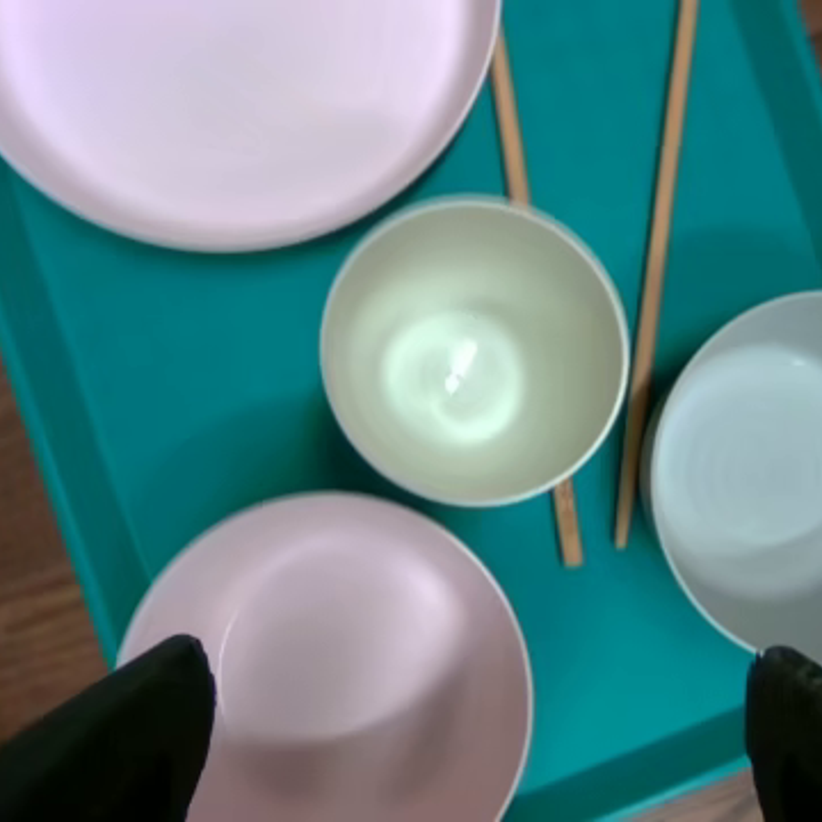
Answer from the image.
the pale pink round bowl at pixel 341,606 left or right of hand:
Left
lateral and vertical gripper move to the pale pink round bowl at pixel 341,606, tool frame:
4.9 cm to the left and 10.2 cm down
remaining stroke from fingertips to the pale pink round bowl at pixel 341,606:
13.1 cm
